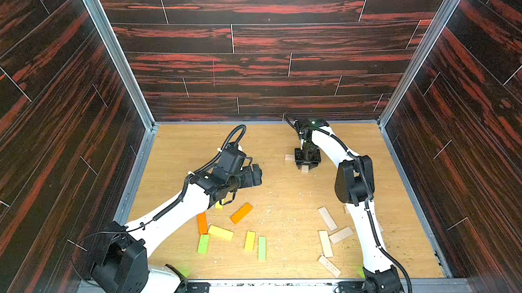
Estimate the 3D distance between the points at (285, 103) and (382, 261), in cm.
72.7
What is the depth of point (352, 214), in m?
0.677
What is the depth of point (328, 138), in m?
0.761
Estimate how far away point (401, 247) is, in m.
0.843
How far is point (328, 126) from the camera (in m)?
0.814
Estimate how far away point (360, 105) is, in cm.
117.4
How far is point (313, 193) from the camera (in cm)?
98.4
